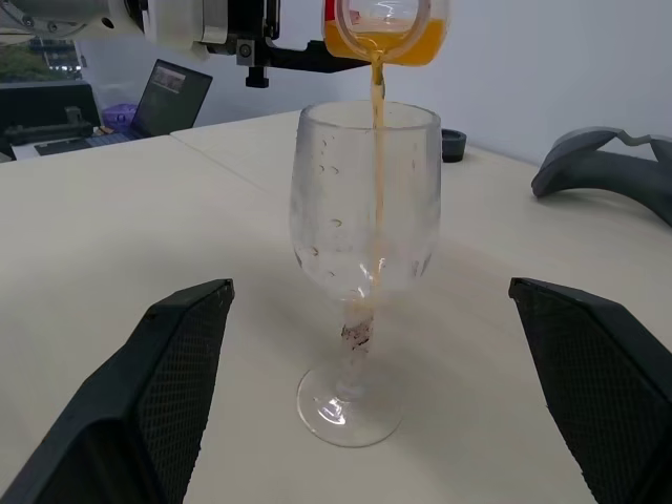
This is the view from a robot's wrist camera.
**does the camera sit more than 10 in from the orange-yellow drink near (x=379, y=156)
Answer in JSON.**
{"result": false}

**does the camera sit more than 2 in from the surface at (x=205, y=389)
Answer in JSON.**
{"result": true}

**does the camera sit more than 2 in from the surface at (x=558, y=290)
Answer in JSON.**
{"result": true}

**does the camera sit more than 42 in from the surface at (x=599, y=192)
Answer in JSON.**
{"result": false}

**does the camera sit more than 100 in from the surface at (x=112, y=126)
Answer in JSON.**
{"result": false}

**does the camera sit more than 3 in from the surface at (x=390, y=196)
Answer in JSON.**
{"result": true}

